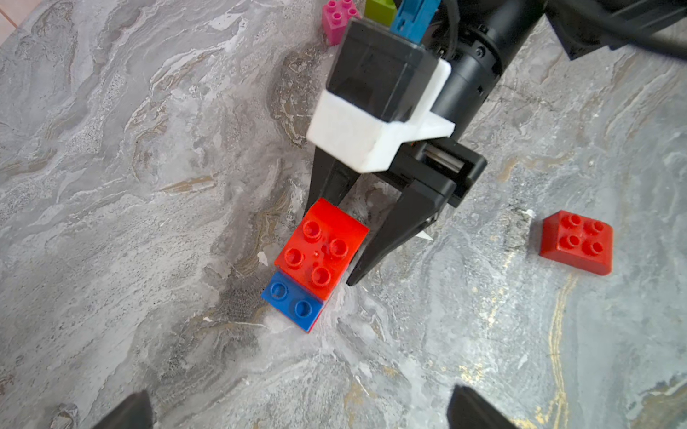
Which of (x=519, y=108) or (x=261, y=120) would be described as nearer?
(x=261, y=120)

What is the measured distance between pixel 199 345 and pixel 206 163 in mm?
148

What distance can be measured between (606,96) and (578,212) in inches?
4.80

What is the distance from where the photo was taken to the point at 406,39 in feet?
0.468

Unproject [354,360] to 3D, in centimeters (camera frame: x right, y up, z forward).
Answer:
(0.7, -10.1, 22.7)

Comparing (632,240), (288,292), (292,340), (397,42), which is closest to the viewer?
(397,42)

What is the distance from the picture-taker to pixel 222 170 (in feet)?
0.886

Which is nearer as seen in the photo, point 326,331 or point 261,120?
point 326,331

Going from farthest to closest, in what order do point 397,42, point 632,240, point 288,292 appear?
point 632,240, point 288,292, point 397,42

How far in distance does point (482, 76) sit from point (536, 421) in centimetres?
21.6

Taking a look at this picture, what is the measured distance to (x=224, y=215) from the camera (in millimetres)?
256

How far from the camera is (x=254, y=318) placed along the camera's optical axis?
0.230 m

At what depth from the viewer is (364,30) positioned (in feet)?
0.482

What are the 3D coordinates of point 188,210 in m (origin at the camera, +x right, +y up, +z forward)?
(-0.136, 0.003, 0.254)

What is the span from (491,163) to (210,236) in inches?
9.92

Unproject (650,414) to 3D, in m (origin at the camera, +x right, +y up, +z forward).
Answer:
(0.205, -0.128, 0.236)

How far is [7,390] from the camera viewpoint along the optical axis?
7.63 inches

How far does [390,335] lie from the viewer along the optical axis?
0.775ft

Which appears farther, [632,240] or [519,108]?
[519,108]

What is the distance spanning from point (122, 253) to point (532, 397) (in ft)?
1.078

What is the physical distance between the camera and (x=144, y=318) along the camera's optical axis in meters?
0.221

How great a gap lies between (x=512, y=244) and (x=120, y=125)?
0.366 metres

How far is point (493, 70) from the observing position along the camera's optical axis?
0.684 ft
